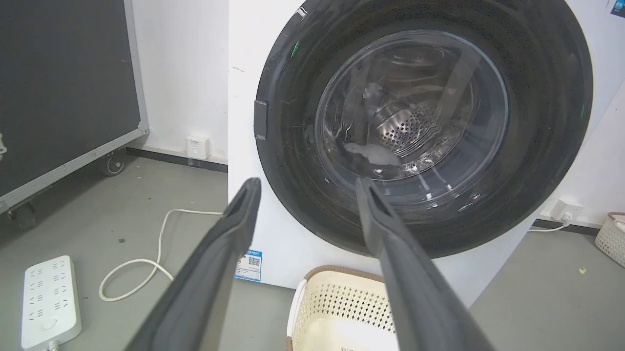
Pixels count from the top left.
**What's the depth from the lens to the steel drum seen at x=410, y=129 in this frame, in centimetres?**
About 43 centimetres.

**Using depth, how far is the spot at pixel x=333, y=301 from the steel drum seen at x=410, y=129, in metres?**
About 0.43 metres.

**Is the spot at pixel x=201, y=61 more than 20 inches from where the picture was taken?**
Yes.

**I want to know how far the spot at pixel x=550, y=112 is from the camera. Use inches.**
About 13 inches.

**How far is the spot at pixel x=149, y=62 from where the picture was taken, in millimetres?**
About 926 millimetres.

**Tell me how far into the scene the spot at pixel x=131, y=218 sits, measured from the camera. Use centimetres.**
About 78 centimetres.

